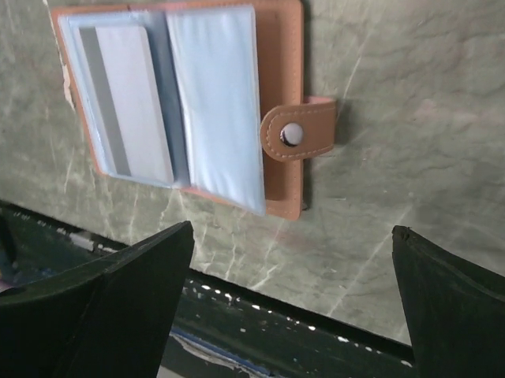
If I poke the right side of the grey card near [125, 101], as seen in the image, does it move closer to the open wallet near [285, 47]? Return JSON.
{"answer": "no"}

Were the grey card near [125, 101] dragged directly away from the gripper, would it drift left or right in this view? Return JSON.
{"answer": "left"}

